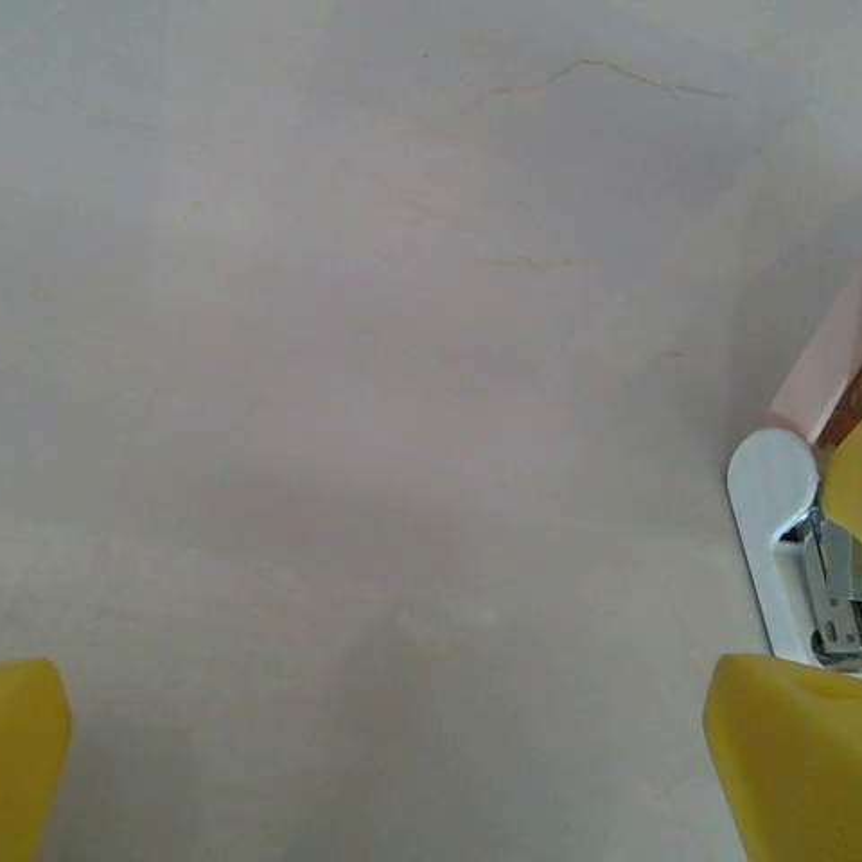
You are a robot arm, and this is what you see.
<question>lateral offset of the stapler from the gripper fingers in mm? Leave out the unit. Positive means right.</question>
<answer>104</answer>
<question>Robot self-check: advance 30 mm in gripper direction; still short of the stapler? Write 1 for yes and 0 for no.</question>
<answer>1</answer>
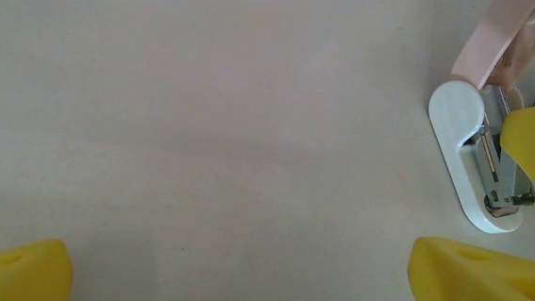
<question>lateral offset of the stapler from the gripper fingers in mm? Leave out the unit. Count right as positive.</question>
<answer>99</answer>
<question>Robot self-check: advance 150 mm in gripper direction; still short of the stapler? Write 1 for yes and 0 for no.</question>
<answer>0</answer>
